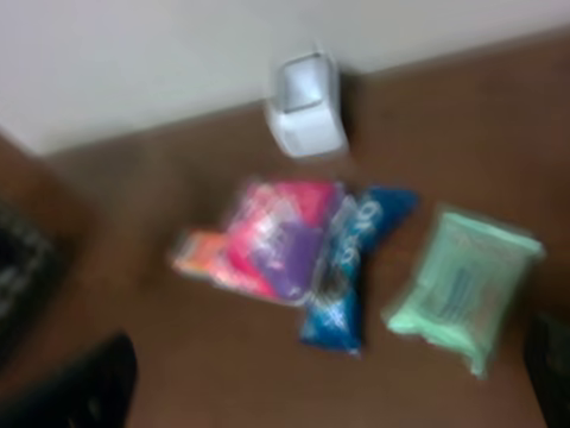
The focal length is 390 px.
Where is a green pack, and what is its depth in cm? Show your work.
Pixel: (450, 309)
Endpoints: (422, 262), (507, 307)
Size in the image = √((507 − 422)² + (307 − 262)²) = 96 px
True size ≈ 7.7 cm
Distance = focal length × true size ÷ size in the image = 390 × 7.7 ÷ 96 = 31.3 cm
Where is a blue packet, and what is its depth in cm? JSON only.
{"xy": [372, 219], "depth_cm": 38.9}
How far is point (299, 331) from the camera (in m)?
0.386
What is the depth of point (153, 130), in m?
0.782
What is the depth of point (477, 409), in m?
0.289
